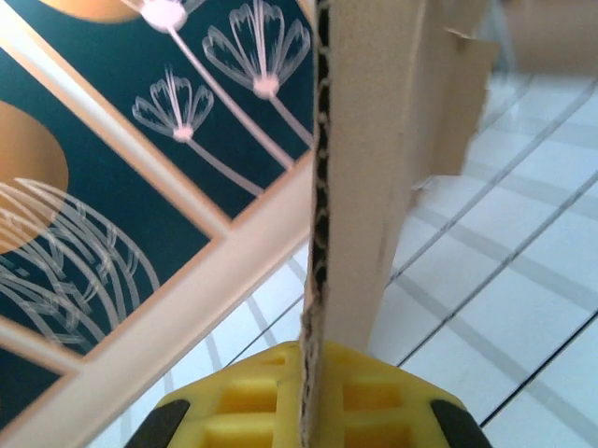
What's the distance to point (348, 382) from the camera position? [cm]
Approx. 7.1 centimeters
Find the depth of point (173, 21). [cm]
Approx. 50.2 centimeters
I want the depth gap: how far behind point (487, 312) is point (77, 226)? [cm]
Approx. 15.3 centimeters
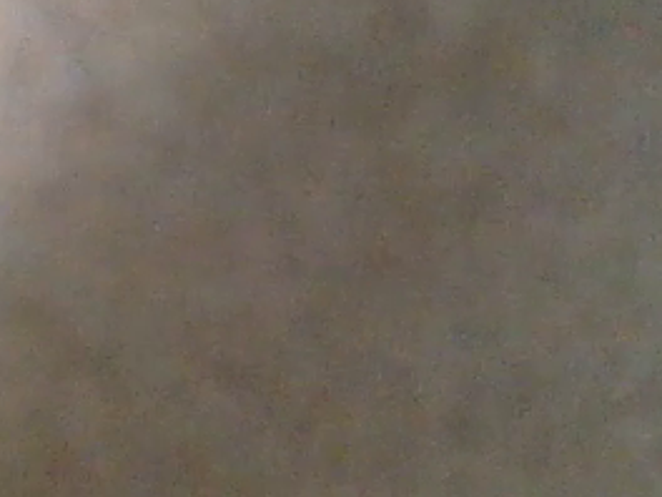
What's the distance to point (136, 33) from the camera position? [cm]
Approx. 2.3 centimeters
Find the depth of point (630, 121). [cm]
Approx. 2.5 centimeters
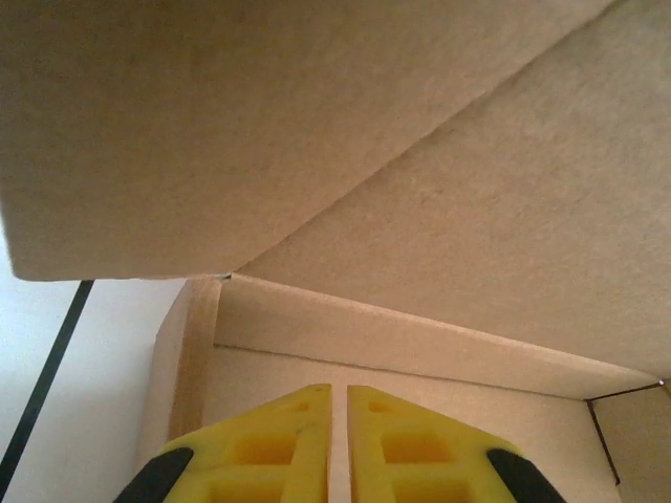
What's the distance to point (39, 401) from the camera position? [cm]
Approx. 12.3 centimeters
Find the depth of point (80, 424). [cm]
Approx. 12.6 centimeters
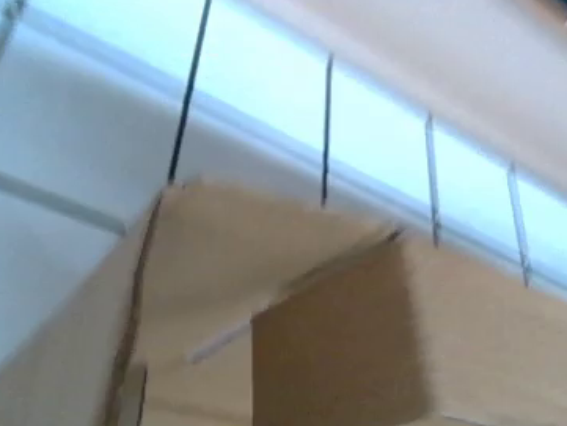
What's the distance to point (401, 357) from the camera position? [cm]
Approx. 13.6 centimeters
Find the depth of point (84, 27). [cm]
Approx. 34.5 centimeters
